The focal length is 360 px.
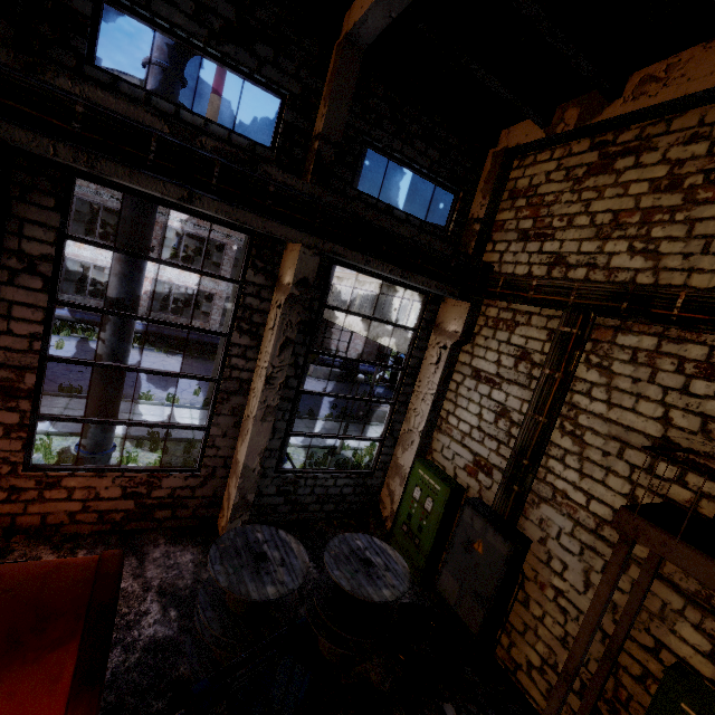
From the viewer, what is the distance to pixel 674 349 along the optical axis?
211 inches

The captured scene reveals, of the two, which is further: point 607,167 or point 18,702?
point 607,167

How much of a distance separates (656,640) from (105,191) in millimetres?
28126

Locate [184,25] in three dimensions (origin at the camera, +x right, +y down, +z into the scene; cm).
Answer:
(-272, -523, 562)

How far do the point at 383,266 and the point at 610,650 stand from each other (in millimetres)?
7147

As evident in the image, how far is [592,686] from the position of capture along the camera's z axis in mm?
5305

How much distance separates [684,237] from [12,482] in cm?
1168

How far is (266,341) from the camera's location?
7.20 metres

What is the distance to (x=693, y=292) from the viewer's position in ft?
17.1

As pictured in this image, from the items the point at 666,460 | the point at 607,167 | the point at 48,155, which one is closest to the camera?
the point at 48,155

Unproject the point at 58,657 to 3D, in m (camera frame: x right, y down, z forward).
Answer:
(-2.70, 2.71, 3.23)

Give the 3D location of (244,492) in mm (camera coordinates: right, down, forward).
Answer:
(-2322, 2757, 7320)

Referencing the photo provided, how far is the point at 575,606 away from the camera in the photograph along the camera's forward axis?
588 cm

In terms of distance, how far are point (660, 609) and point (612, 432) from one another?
95.9 inches

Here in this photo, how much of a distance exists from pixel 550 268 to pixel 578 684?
7192 mm

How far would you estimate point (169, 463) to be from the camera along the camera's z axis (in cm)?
1016

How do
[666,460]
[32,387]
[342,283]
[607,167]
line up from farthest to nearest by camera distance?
[342,283] → [607,167] → [32,387] → [666,460]

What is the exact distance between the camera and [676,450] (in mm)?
4652

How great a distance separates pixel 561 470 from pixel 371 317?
4.95m

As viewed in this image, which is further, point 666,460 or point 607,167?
point 607,167

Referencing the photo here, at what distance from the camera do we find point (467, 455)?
8.28 meters

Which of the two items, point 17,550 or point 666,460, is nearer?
point 666,460

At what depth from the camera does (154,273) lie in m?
23.0
